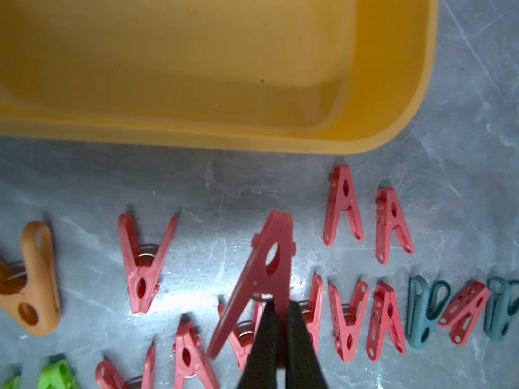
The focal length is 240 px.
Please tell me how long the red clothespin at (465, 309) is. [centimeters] I make the red clothespin at (465, 309) about 5.5 cm.
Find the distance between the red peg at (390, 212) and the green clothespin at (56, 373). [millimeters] approx 234 mm
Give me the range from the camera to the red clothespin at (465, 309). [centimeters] It's roughly 21.1 cm from the lens.
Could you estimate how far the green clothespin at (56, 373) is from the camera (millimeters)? The depth is 135 mm.
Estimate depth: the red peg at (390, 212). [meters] About 0.185 m from the camera.
